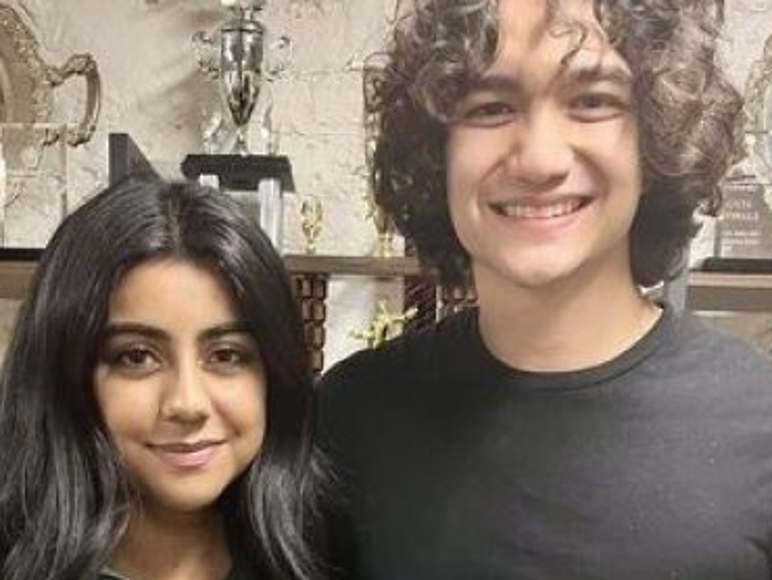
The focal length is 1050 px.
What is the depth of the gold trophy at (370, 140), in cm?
146.0
